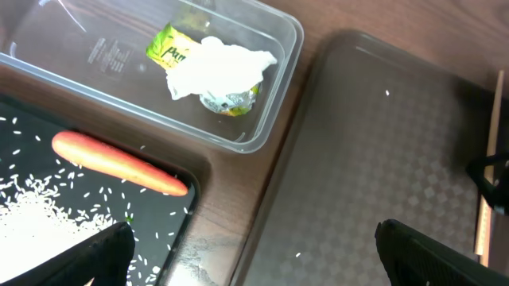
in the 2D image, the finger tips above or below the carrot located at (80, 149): below
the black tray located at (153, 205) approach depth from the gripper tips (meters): 0.146
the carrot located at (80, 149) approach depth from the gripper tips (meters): 0.150
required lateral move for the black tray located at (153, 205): left
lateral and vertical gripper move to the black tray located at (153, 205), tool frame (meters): left by 0.109, down by 0.107
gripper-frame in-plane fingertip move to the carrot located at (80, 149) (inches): left by 6.7, down by 1.7
